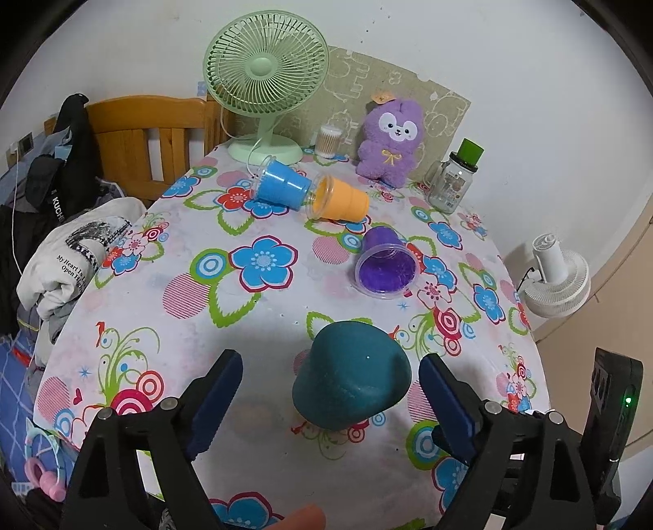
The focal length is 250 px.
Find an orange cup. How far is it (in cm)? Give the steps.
Location: (338, 200)
Opposite edges: (337, 221), (342, 180)
Apparent size = √((342 - 337)² + (221 - 180)²) = 41 px
True size ≈ 6.2 cm
Distance = focal length · true size / apparent size = 250 · 6.2 / 41 = 37.8 cm
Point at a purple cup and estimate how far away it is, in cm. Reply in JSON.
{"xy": [386, 261], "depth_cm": 34.0}
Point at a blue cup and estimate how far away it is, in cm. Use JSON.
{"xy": [282, 183], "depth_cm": 34.7}
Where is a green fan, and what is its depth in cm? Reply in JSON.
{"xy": [265, 82], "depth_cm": 30.2}
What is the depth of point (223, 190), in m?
0.382
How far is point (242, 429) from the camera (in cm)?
18.1
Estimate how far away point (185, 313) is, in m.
0.234
